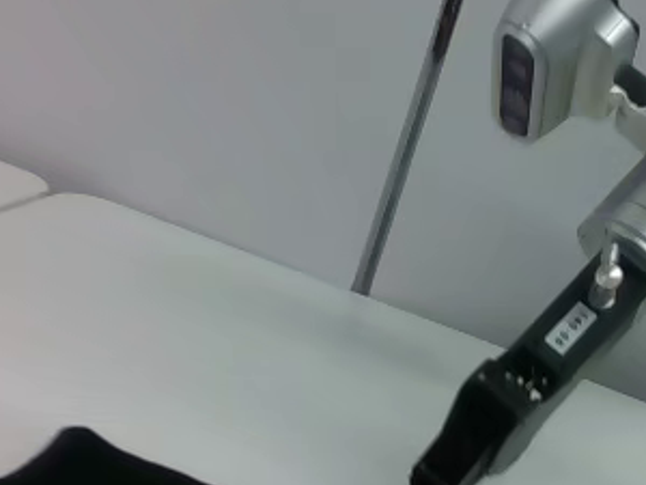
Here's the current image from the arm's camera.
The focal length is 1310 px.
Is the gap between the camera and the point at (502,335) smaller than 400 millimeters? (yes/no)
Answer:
no
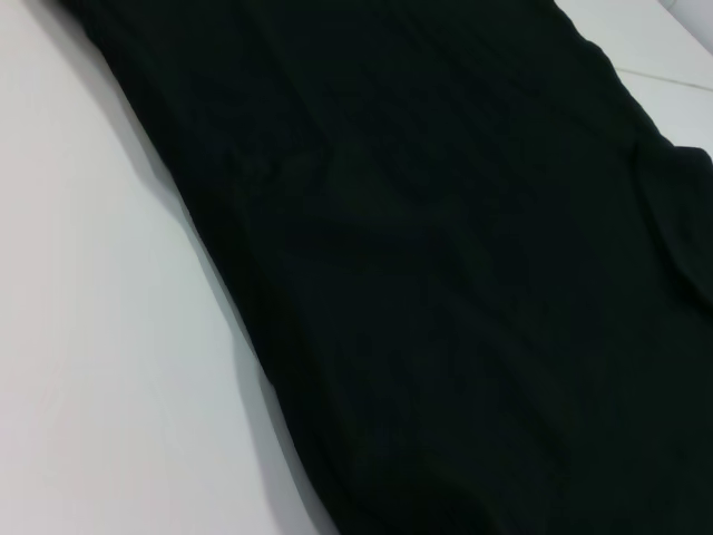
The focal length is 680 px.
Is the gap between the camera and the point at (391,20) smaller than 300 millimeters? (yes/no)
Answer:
no
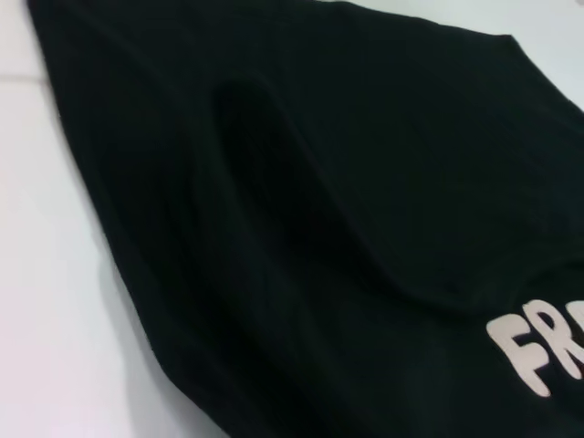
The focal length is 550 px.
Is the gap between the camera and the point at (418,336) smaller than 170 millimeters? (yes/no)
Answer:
no
